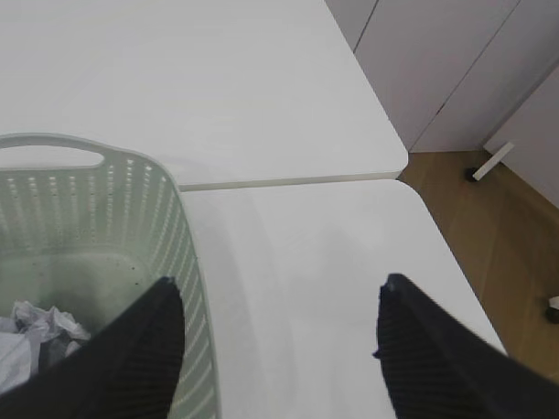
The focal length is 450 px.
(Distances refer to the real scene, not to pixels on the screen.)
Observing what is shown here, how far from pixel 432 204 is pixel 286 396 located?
122.8 cm

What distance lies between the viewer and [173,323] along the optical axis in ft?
0.35

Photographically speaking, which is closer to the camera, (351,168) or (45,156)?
(45,156)

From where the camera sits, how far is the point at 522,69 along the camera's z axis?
1.31 metres

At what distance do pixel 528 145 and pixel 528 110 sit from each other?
0.414 ft

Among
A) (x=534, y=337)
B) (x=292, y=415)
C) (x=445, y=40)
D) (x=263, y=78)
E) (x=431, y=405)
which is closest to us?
(x=431, y=405)

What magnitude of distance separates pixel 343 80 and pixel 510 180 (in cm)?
130.4

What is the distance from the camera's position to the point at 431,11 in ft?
3.35

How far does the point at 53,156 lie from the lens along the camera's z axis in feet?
1.20

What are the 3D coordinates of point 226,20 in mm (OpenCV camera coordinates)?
(-63, -226, 533)

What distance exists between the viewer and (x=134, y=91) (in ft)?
1.40

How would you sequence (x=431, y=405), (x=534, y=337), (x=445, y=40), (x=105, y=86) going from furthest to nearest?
1. (x=534, y=337)
2. (x=445, y=40)
3. (x=105, y=86)
4. (x=431, y=405)

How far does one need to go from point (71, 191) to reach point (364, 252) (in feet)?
0.76

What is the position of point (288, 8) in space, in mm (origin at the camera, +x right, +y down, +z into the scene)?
(12, -263, 582)

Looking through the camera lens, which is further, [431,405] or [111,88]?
[111,88]

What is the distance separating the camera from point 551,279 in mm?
1372

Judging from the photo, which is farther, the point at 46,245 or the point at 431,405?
the point at 46,245

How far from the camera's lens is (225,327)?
31.7 cm

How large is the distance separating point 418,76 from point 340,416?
1.08 meters

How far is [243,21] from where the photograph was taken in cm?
54.0

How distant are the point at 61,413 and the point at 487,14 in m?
1.26

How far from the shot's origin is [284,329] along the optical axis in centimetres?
32.7

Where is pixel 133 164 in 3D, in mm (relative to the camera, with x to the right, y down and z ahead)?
(-88, -27, 271)
